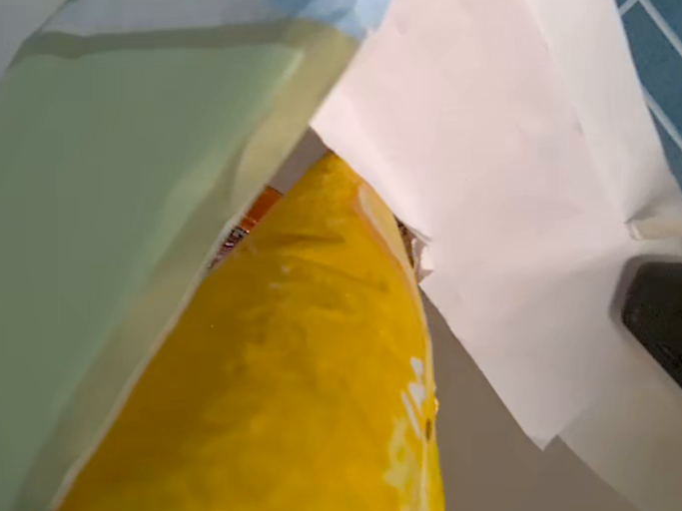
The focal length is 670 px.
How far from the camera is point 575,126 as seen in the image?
12.3 centimetres

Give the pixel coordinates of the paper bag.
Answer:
[41, 316]

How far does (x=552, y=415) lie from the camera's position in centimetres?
15.7

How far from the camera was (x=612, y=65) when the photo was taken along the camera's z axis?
0.387 feet

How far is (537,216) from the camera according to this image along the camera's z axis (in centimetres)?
13.4
